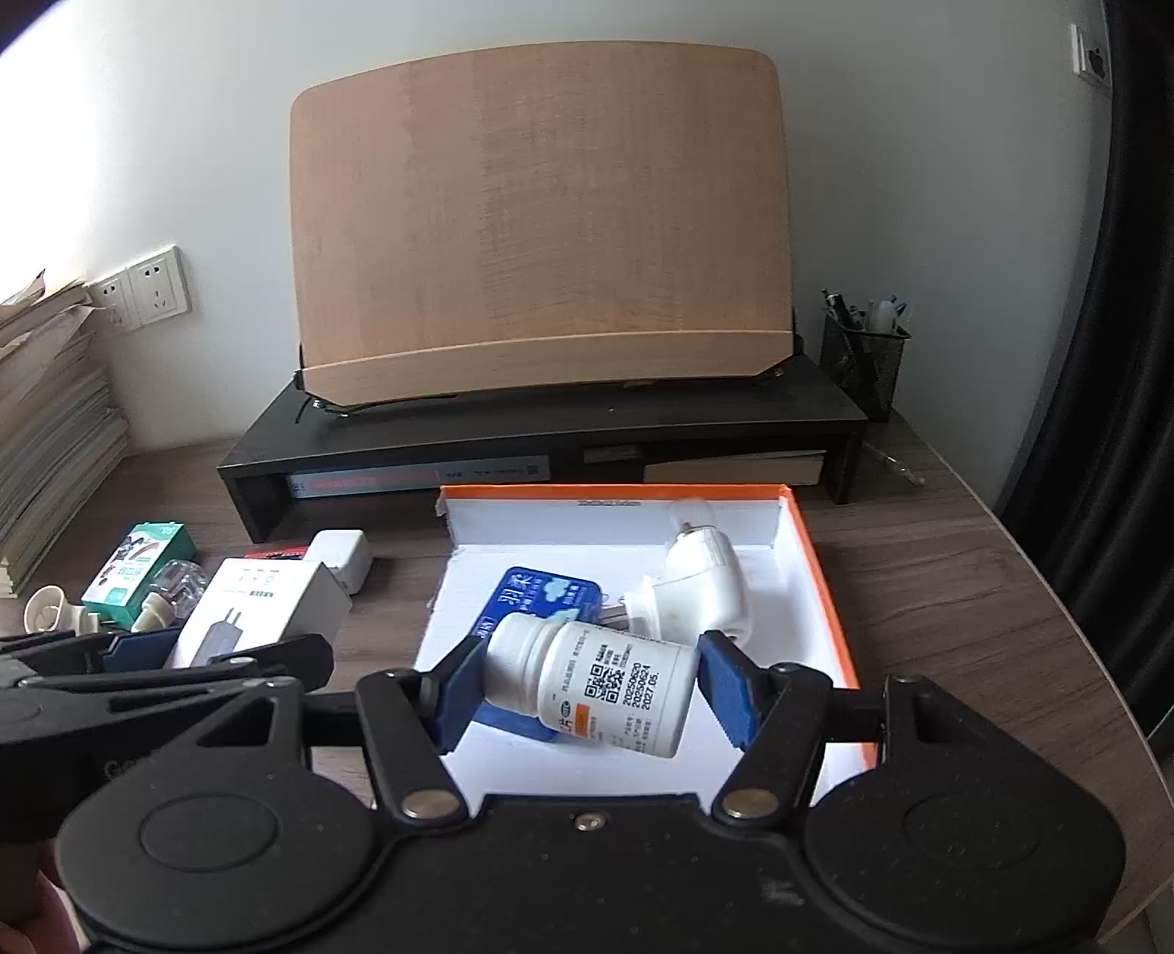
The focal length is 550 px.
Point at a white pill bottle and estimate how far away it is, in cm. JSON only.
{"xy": [601, 684], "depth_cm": 12.4}
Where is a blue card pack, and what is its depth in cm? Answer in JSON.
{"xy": [544, 594], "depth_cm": 29.4}
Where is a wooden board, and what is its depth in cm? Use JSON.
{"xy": [552, 197], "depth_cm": 35.1}
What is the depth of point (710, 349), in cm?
38.7
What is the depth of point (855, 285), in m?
0.509
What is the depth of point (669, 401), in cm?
38.5
